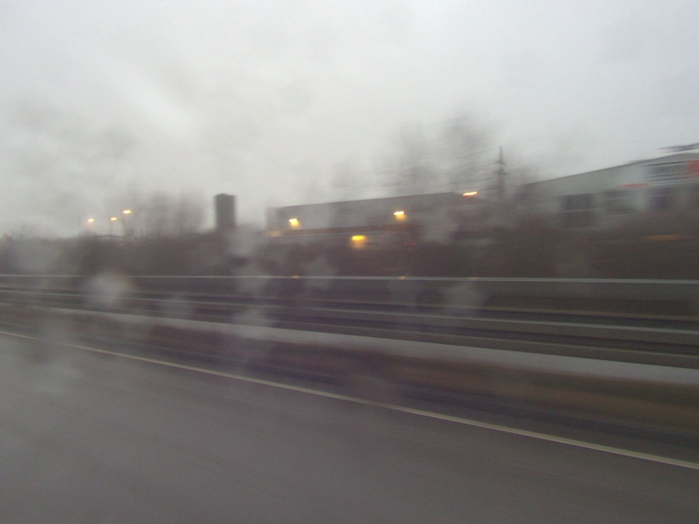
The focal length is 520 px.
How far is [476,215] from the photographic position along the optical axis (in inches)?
867

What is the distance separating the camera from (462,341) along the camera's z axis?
19.7 feet

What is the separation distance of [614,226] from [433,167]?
8.69 m

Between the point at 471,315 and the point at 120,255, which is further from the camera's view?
the point at 120,255

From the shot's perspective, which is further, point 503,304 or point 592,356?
point 503,304

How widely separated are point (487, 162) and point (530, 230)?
5.95 m

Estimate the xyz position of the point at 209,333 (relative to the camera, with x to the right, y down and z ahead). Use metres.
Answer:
(-2.80, 1.38, 10.17)

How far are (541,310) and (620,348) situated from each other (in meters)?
1.16

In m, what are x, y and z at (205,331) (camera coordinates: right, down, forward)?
(-2.99, 1.40, 10.56)

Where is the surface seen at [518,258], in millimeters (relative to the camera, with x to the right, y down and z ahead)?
(5966, -132, 19645)

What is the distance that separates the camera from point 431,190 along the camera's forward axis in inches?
1028

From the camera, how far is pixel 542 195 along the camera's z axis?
69.8ft

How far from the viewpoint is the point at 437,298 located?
21.9ft

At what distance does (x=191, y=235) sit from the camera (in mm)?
30289

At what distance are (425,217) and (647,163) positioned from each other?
3325cm

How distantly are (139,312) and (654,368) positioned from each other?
26.3 ft

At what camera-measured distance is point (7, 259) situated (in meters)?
46.3

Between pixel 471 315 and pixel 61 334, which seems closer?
pixel 471 315

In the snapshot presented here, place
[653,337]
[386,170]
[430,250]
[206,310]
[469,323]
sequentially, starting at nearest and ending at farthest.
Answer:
1. [653,337]
2. [469,323]
3. [206,310]
4. [430,250]
5. [386,170]

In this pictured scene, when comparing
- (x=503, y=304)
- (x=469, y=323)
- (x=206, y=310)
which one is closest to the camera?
(x=469, y=323)

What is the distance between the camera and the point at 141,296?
10058 mm

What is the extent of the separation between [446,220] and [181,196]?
720 inches

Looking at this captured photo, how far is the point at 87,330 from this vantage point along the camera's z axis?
10352mm
